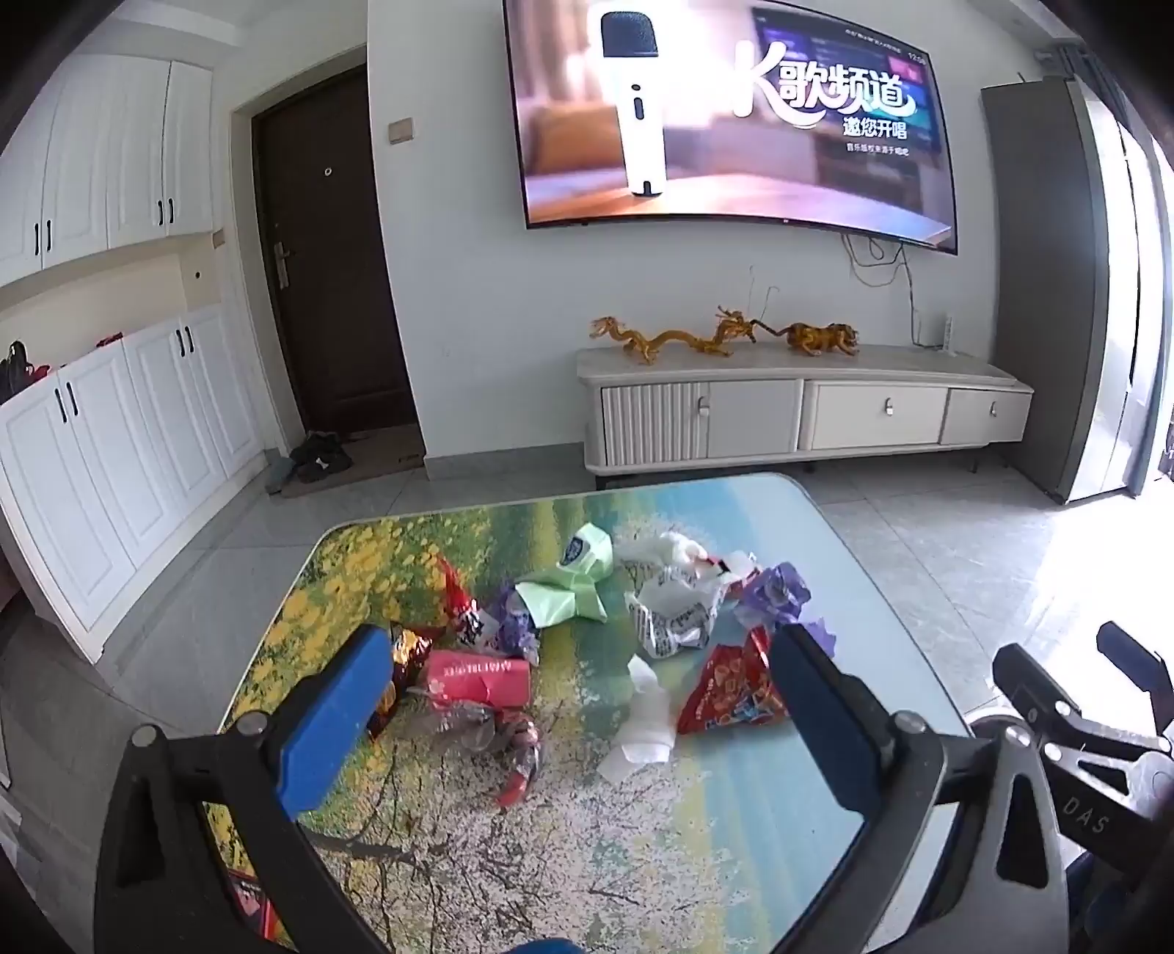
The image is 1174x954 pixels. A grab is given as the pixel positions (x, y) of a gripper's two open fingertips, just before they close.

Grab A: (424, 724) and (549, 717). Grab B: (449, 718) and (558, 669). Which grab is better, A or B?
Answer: A

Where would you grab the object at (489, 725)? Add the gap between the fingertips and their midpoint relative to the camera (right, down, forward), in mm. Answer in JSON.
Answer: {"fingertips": [[429, 735], [550, 715]], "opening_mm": 84, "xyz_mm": [-61, 153, 265]}

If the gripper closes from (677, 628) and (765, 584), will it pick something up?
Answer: No

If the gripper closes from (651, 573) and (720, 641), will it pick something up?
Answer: Yes

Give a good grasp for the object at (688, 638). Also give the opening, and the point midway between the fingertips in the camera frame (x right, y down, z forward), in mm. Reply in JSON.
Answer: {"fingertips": [[646, 577], [737, 627]], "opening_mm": 85, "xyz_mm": [81, 79, 321]}

